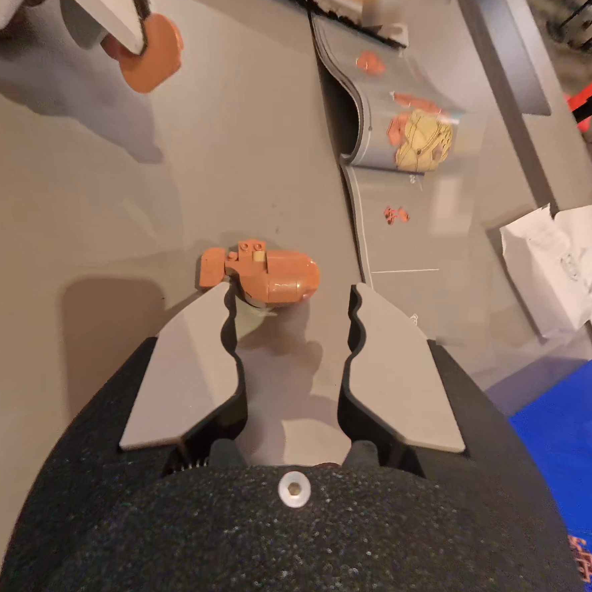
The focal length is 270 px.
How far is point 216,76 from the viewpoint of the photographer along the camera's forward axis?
205 millimetres

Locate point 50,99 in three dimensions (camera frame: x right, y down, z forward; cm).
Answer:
(-14.3, -11.4, 15.9)

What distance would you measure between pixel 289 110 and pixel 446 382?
0.234 meters

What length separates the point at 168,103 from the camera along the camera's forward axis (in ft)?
0.609

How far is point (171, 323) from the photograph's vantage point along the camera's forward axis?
0.314 feet

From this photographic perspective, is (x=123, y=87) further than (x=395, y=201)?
No

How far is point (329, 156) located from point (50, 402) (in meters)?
0.246

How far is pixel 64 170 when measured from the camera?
0.153 meters

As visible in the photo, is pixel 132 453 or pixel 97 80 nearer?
pixel 132 453

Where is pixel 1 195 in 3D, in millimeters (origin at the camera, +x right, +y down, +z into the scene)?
(-153, -52, 140)

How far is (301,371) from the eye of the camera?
0.584ft

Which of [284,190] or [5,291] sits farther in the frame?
[284,190]

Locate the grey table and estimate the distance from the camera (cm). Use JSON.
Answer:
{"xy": [112, 192], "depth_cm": 16.0}

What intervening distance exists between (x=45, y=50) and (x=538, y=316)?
437 mm

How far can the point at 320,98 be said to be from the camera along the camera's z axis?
0.239 meters

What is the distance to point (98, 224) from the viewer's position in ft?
0.503

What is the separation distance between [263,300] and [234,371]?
7.9 cm

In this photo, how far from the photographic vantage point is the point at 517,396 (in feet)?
0.814

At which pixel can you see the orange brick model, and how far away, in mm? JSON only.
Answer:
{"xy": [261, 275], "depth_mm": 154}
